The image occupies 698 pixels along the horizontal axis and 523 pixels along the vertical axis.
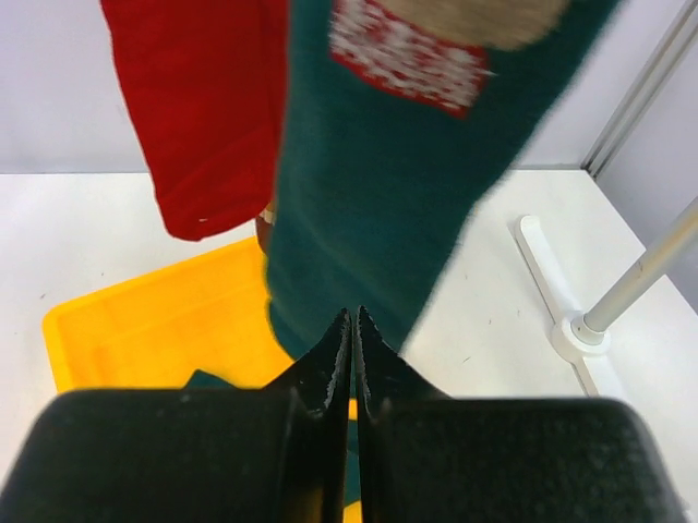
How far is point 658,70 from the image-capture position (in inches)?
24.65

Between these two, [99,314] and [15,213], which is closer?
[99,314]

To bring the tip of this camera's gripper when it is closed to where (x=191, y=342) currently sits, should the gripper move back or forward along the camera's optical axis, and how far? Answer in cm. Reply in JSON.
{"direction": "forward", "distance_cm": 28.5}

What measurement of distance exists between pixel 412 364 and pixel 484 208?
0.289 m

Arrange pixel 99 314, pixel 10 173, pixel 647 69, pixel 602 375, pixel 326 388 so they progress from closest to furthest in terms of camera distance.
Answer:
pixel 326 388, pixel 99 314, pixel 602 375, pixel 10 173, pixel 647 69

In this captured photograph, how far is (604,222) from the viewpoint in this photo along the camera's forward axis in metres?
0.640

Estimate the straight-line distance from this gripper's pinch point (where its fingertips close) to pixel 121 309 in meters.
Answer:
0.344

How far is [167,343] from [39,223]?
24.4 cm

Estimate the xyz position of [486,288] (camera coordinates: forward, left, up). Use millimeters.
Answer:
(530, -164, -31)

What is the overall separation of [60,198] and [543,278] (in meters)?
0.620

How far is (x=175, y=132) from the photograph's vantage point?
232 millimetres

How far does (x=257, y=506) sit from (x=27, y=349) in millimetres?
494

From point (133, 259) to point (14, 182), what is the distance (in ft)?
0.720

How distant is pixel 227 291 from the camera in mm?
475

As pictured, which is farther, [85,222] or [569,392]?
[85,222]

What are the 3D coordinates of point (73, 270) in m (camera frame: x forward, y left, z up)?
(0.474, 0.316, -0.008)

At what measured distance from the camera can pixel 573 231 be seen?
0.620 metres

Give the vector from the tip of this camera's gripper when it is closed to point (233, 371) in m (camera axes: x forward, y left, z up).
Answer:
(0.271, 0.118, -0.088)

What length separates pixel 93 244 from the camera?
50.0 centimetres

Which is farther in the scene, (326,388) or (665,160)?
(665,160)

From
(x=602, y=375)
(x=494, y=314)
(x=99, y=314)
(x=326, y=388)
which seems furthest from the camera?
(x=494, y=314)

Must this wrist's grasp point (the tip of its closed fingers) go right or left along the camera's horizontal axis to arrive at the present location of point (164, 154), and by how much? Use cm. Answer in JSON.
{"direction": "left", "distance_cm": 10.5}

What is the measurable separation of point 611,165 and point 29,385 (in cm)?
86.9

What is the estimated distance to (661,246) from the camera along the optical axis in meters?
0.357

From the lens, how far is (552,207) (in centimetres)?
64.8

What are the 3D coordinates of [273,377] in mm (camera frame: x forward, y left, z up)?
(421, 81, -113)

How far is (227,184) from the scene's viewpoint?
0.273 m
